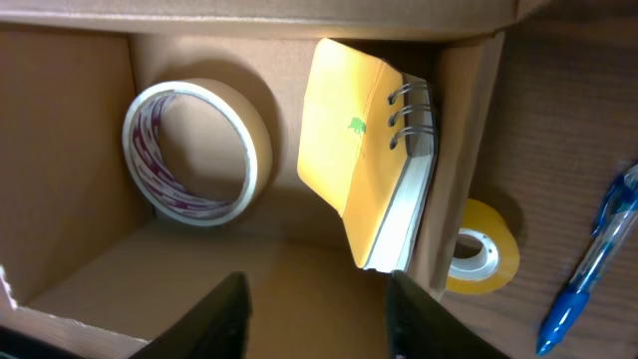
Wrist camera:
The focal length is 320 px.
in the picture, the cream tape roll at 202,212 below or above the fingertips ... Above
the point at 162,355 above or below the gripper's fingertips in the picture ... Below
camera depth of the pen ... 16.7 cm
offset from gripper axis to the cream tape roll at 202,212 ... Left by 7.5 cm, down by 3.8 cm
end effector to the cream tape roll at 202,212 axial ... 11.1 cm
